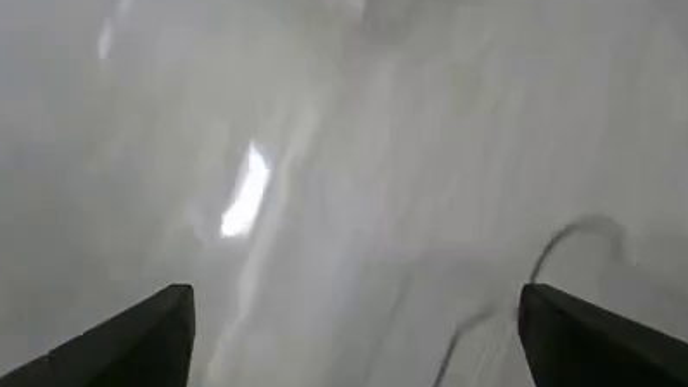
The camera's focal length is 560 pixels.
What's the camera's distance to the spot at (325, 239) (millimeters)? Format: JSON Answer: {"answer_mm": 294}
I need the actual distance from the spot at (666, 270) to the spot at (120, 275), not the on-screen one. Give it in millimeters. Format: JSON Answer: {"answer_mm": 345}
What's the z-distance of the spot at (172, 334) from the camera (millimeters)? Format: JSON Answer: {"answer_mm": 90}
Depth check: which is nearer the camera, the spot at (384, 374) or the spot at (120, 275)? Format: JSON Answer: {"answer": "spot at (120, 275)"}
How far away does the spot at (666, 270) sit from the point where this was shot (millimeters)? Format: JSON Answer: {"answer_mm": 384}
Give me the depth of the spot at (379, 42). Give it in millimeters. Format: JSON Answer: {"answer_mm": 312}
